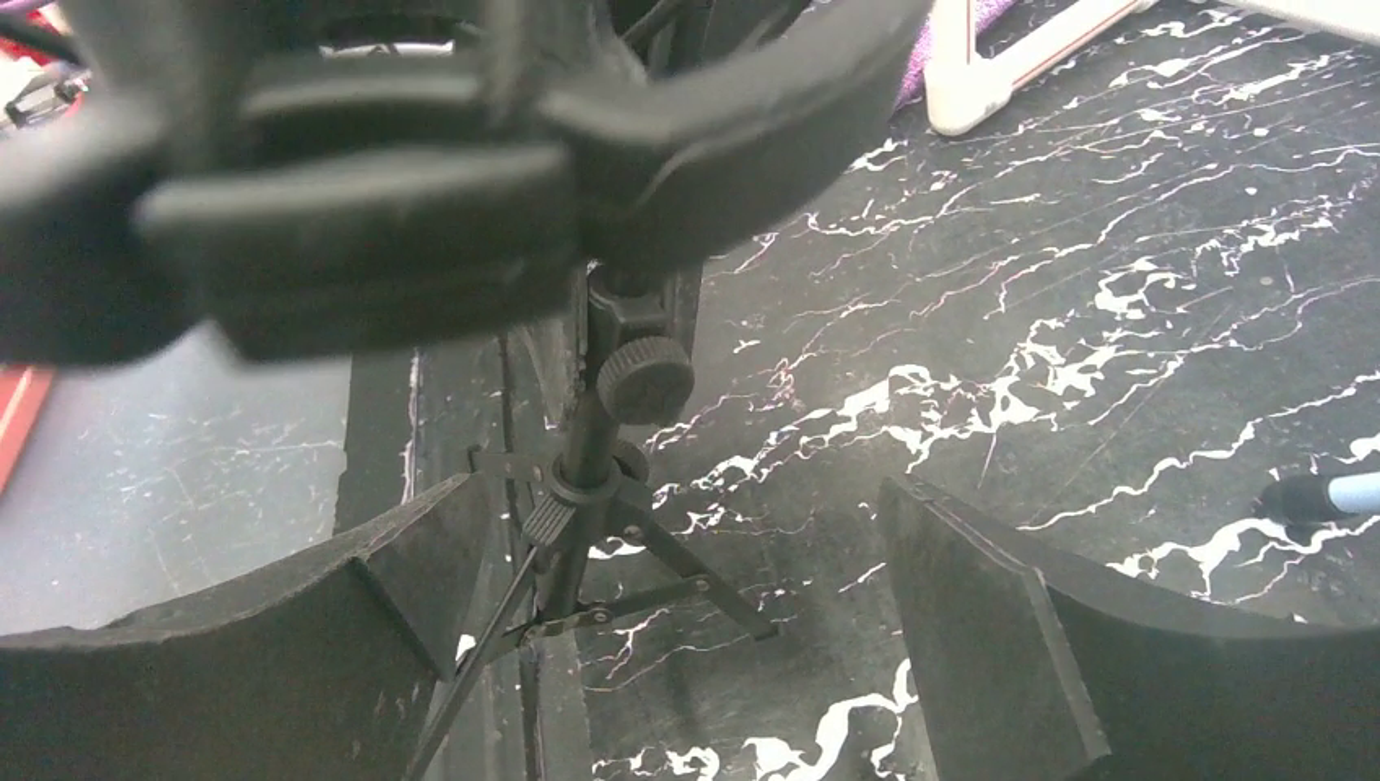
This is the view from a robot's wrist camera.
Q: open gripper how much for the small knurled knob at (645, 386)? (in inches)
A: around 0.9 in
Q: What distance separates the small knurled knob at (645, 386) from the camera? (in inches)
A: around 6.4 in
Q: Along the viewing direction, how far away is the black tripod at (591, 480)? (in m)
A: around 0.210 m
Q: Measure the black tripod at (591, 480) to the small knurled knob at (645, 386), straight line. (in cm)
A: around 5.9 cm
